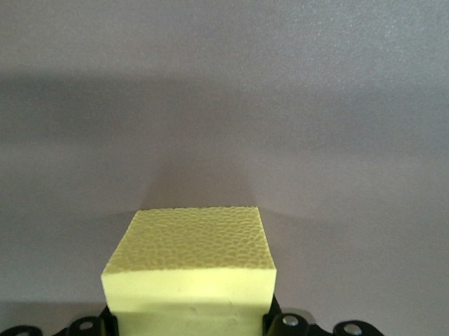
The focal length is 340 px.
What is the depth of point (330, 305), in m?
0.185
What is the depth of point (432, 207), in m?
0.168
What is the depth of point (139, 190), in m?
0.165
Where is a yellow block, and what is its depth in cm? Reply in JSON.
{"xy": [188, 276], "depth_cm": 11.3}
